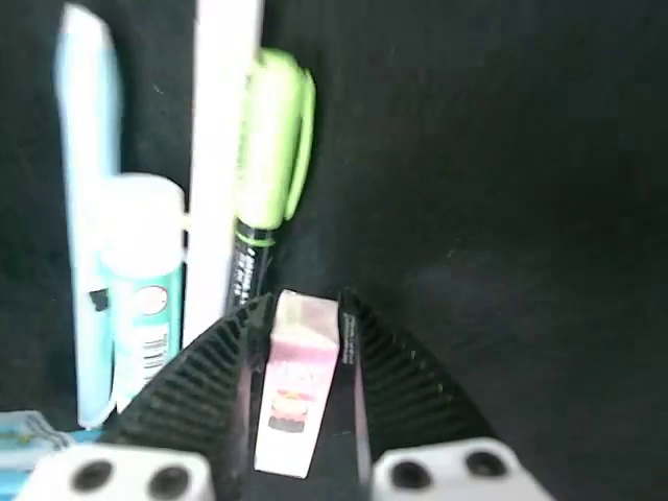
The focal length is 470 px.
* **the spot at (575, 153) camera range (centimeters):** 12.5
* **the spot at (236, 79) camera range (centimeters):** 11.4
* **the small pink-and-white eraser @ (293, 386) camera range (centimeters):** 12.9
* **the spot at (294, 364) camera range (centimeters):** 12.5
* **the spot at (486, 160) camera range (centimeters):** 12.7
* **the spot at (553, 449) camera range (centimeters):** 17.6
